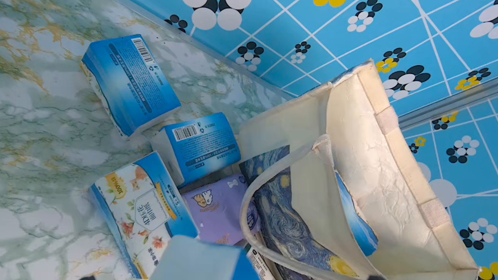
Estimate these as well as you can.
Please say whether the bag @ (423, 258) appears left or right of the cream loop handle in the photo.
=> Right
To reach the cream loop handle, which vertical direction in the picture must the bag @ (423, 258) travel?
=> Up
With an aperture of 7 in, is the gripper wide enough for the blue pack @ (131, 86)? Reply YES or NO.
=> YES
Seen from the wrist camera, is moving the blue pack toward the bag @ (423, 258) a move to the right or to the left?
=> Right
Which way in the image, up or down, should the robot move the blue pack to put it at the cream loop handle?
=> Down
